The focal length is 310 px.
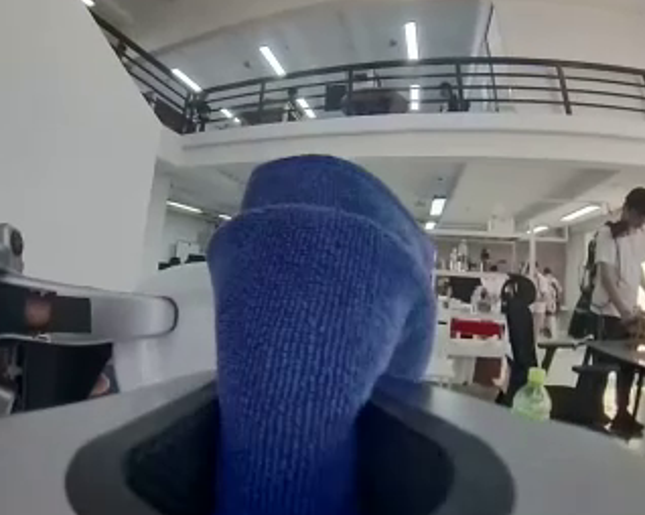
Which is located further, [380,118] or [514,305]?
[380,118]

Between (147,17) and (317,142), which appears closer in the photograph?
(317,142)

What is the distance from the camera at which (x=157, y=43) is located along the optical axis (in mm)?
4161

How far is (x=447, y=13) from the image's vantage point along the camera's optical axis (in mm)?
3957

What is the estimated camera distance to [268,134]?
3.323 meters

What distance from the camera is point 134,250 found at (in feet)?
6.110

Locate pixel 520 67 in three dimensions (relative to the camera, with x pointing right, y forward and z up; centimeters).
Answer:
(238.9, 288.8, 213.9)

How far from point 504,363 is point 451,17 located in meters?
5.147

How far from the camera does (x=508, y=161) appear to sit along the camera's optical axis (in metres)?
2.842

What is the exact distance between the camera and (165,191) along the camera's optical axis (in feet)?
15.741

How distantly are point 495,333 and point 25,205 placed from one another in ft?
14.635

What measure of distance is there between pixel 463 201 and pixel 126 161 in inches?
174.07

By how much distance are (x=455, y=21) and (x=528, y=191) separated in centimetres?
310.4

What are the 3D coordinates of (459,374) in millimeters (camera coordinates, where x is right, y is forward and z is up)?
(1380, 2935, -1185)

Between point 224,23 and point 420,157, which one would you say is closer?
point 420,157

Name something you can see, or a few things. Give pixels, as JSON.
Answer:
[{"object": "cloth", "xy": [315, 370]}]

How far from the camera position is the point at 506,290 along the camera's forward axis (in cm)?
156.3

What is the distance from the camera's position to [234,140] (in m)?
3.453
